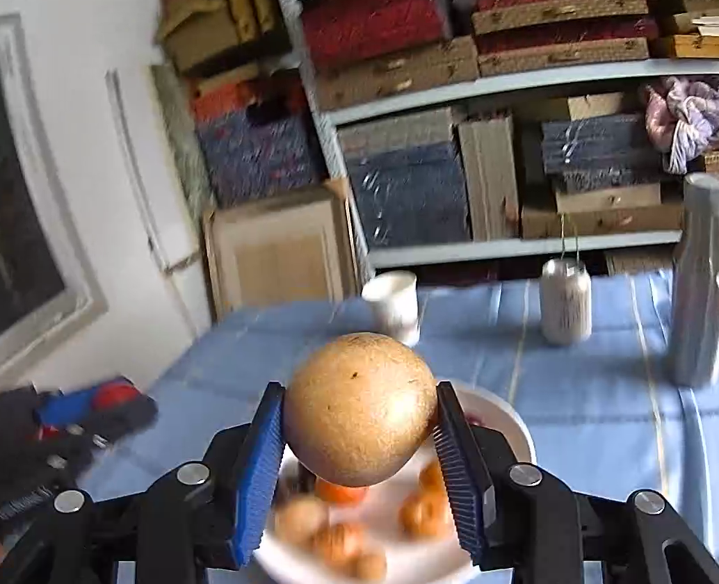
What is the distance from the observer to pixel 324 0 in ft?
3.602

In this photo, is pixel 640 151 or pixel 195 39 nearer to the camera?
pixel 640 151

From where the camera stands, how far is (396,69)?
3.899 ft

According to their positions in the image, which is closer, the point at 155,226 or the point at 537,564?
the point at 537,564

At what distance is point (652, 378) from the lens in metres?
0.374

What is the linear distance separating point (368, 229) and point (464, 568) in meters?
1.357

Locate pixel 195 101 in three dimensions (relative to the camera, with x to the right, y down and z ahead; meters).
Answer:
(-0.702, -0.810, 1.602)

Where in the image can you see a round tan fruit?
(361, 411)

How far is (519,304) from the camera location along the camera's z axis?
583mm

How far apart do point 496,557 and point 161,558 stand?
0.059 m

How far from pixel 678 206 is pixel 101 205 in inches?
76.02

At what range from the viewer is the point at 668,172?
941mm

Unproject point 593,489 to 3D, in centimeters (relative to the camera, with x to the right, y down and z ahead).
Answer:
(19.5, 16.6, 29.2)

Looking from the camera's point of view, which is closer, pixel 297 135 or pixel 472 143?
pixel 472 143

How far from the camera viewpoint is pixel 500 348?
1.692 feet

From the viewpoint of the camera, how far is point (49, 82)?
3.517ft

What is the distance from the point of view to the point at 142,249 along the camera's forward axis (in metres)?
1.474

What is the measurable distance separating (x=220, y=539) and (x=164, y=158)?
5.698ft
